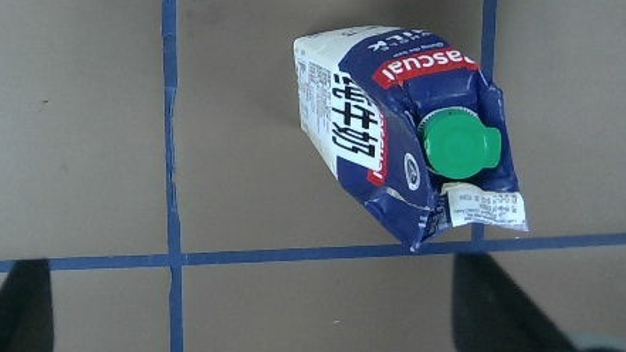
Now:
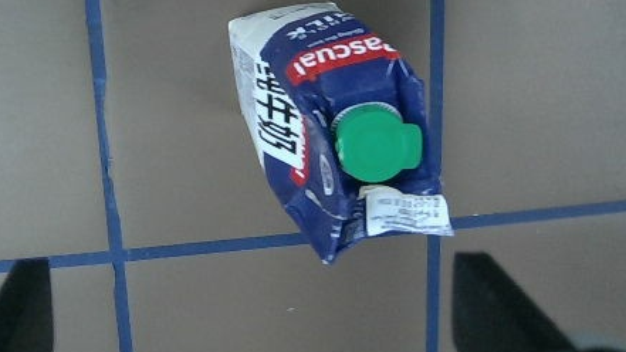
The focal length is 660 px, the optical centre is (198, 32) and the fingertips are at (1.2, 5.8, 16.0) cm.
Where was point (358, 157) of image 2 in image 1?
[444, 155]
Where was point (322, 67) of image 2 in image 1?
[409, 74]
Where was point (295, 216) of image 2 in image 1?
[375, 212]
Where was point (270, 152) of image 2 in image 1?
[345, 156]
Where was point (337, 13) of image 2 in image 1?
[413, 30]
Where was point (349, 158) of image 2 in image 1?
[436, 155]
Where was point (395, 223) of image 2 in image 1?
[477, 216]
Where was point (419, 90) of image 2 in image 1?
[498, 98]
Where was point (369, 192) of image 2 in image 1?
[451, 189]
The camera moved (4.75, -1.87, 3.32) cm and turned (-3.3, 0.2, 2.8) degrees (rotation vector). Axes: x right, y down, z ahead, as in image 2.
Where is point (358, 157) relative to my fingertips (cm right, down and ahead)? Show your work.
Match in image 1: (444, 155)
Lens distortion: small
Without the rotation = (444, 155) rotated by (3.3, -0.2, -2.8) degrees = (444, 104)
Parallax in x = 444 − 358 = 86 px
Pixels from centre = 444 − 198 = 246 px
Depth = (focal length × move right − pixels from centre × move ahead) / parallax = (660 × 4.75 − 246 × 3.32) / 86 = (3135 − 816.72) / 86 = 2318.28 / 86 = 27.0 cm
Right of the camera = (x − centre x) × depth / focal length = (358 − 198) × 27.0 / 660 = 6.5 cm
Down from the camera = (y − centre y) × depth / focal length = (157 − 32) × 27.0 / 660 = 5.1 cm
From the fingertips = (right, down, depth) − fingertips = (6.5, 5.1, 27.0) − (1.2, 5.8, 16.0) = (5.3, -0.7, 11.0) cm
Is that point where the fingertips would close? no
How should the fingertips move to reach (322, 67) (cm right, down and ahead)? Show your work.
Match in image 1: (409, 74)
Lens distortion: small
Without the rotation = (409, 74) rotated by (3.3, -0.2, -2.8) degrees = (407, 26)
Parallax in x = 407 − 322 = 85 px
Pixels from centre = 407 − 198 = 209 px
Depth = (focal length × move right − pixels from centre × move ahead) / parallax = (660 × 4.75 − 209 × 3.32) / 85 = (3135 − 693.88) / 85 = 2441.12 / 85 = 28.7 cm
Right of the camera = (x − centre x) × depth / focal length = (322 − 198) × 28.7 / 660 = 5.4 cm
Down from the camera = (y − centre y) × depth / focal length = (67 − 32) × 28.7 / 660 = 1.5 cm
From the fingertips = (right, down, depth) − fingertips = (5.4, 1.5, 28.7) − (1.2, 5.8, 16.0) = (4.2, -4.3, 12.7) cm
Is that point where the fingertips would close? no
